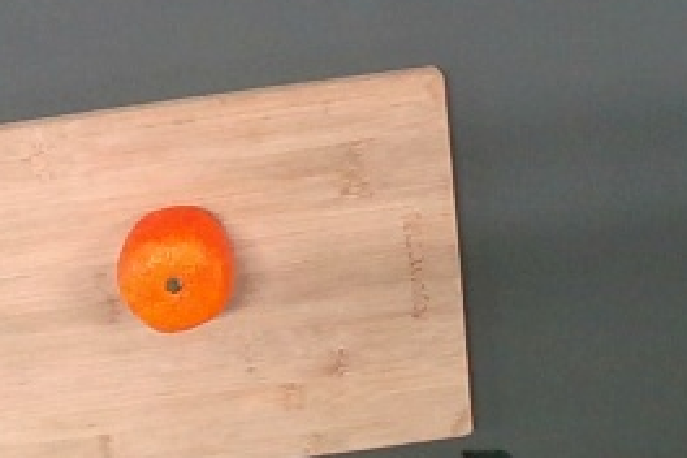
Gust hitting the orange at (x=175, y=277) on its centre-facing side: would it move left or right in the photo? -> left
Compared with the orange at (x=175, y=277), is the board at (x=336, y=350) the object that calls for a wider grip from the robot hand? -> yes
